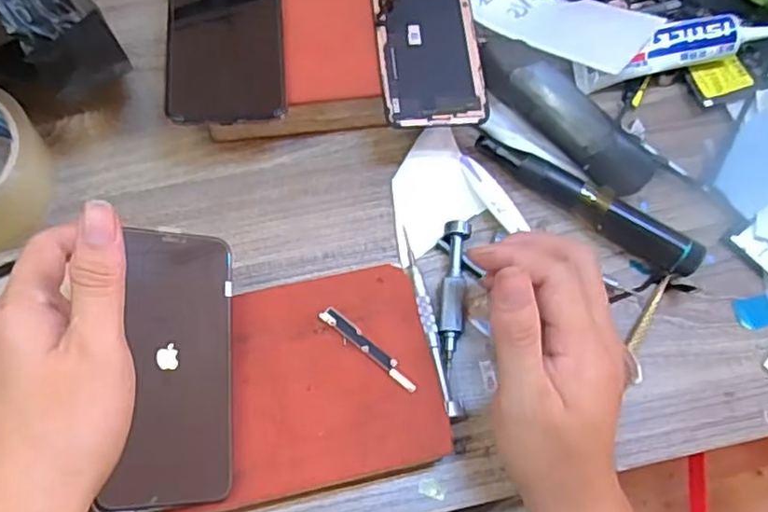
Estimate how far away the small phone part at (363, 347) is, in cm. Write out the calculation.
Edges: (322, 310), (416, 388)
True span across the view ≈ 6.9 cm
Apparent span = √((416 − 322)² + (388 − 310)²) = 122 px
Focal length ≈ 670 px
Distance = focal length × true span ÷ apparent span = 670 × 6.9 ÷ 122 = 37.9 cm
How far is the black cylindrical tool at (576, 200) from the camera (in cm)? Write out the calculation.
Edges: (475, 145), (696, 270)
True span across the view ≈ 17.1 cm
Apparent span = √((696 − 475)² + (270 − 145)²) = 254 px
Distance = focal length × true span ÷ apparent span = 670 × 17.1 ÷ 254 = 45.1 cm
